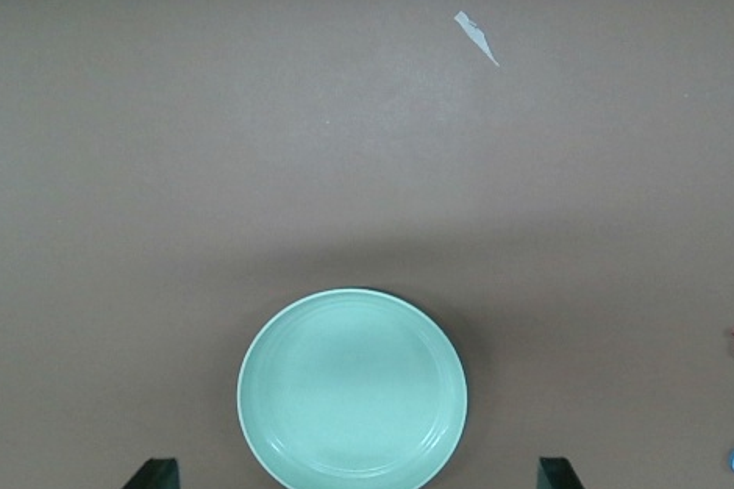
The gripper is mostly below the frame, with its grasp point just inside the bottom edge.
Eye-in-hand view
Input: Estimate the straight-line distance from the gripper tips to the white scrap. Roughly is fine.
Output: ~43 cm
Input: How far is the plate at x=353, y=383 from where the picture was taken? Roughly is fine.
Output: ~54 cm
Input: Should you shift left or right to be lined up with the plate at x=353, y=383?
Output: Left
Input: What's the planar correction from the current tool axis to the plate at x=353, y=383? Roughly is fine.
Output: 3 cm to the left, 10 cm down
